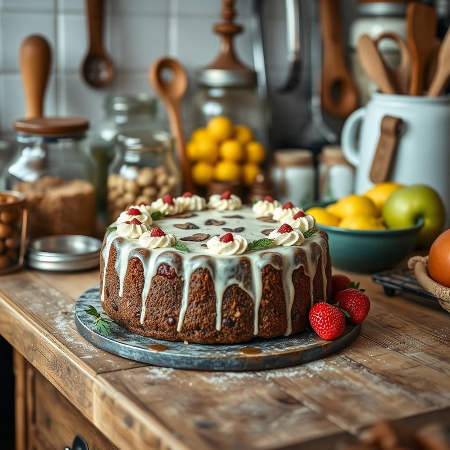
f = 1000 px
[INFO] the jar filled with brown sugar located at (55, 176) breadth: 0.122 meters
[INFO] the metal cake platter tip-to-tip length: 0.271 meters
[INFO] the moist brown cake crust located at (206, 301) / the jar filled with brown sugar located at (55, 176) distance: 0.436 meters
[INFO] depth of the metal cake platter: 1.025 meters
